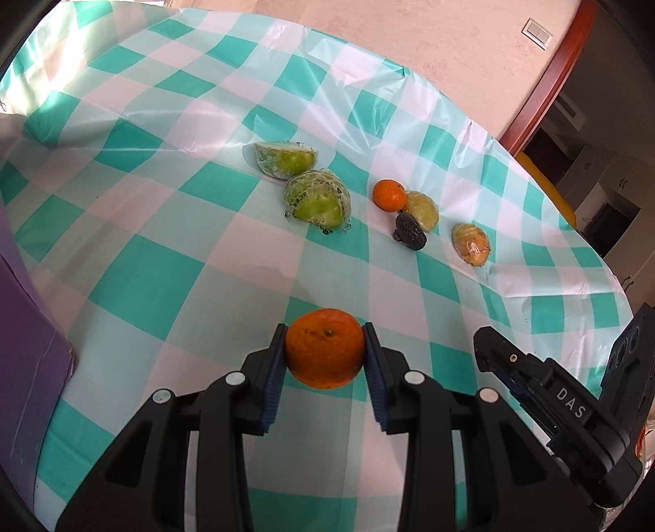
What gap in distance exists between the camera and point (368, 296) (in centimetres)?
18.4

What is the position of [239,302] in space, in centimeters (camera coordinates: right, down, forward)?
(-5.0, 1.9, 13.8)

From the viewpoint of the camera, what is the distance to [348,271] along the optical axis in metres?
0.19

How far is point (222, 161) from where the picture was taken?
0.22 metres

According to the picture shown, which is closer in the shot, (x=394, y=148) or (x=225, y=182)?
(x=225, y=182)

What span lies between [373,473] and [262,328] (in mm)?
103

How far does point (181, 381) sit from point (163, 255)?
0.08m

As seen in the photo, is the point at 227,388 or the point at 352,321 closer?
the point at 227,388

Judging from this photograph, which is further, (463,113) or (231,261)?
(463,113)

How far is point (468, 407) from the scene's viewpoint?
0.06 metres

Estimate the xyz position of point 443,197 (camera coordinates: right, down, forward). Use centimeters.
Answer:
(17.2, -10.6, 33.3)

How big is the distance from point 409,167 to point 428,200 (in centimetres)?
6.6

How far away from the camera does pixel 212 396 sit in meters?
0.06

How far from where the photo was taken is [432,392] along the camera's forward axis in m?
0.07

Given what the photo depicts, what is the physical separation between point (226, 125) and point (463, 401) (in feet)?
0.91

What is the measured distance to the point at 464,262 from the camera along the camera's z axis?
299 millimetres

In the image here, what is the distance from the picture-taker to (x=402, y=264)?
0.23m

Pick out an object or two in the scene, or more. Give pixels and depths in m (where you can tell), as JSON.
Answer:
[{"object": "purple box", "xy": [29, 327]}, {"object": "wrapped yellowish fruit", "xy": [470, 244], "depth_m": 0.293}, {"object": "tangerine", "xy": [324, 352], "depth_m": 0.097}, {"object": "wrapped yellow-green fruit", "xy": [423, 208], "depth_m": 0.287}]
